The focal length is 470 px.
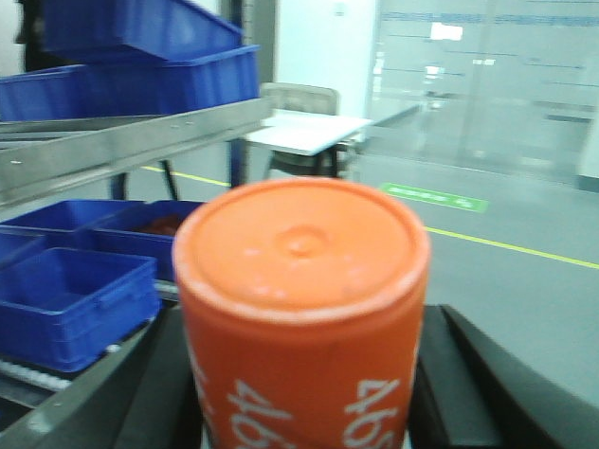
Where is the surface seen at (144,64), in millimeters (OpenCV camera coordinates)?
(-335, -346, 1014)

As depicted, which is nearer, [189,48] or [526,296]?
[189,48]

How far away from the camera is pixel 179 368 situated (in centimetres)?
8.9

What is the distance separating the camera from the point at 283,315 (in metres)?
0.069

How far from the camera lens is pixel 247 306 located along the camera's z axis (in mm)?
71

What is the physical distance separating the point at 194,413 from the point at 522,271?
9.313 feet

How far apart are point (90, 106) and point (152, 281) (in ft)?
1.731

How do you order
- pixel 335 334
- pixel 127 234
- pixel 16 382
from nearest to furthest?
pixel 335 334 → pixel 16 382 → pixel 127 234

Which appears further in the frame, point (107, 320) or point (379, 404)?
point (107, 320)

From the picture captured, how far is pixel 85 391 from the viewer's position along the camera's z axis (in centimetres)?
8.1

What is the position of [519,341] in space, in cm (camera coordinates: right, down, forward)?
(93.3, 49.6, 203.2)

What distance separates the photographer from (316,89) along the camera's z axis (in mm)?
2521

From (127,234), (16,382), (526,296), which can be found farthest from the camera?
(526,296)

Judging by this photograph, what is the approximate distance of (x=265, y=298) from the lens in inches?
2.82

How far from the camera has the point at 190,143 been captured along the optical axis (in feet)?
3.305

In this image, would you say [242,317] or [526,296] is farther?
[526,296]

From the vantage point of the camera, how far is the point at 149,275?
135.6 cm

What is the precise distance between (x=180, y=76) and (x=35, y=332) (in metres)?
0.723

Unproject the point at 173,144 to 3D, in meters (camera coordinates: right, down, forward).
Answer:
(-0.268, -0.171, 1.000)

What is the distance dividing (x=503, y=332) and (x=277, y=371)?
2.258 m

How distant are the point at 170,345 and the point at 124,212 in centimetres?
147.0

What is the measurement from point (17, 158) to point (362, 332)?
885 millimetres

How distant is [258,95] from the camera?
1.062 meters
